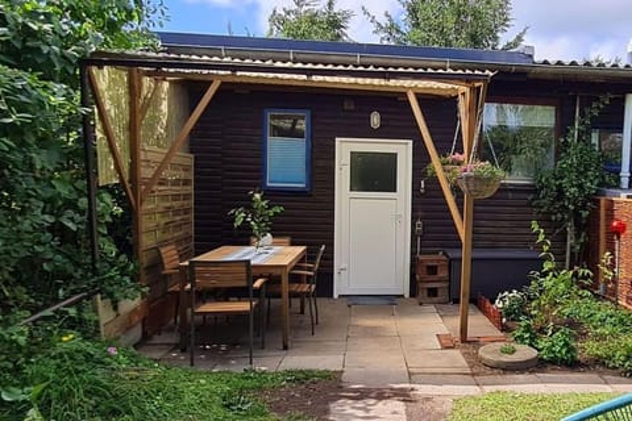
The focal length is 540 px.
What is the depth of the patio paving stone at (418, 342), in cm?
480.9
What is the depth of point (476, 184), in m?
4.32
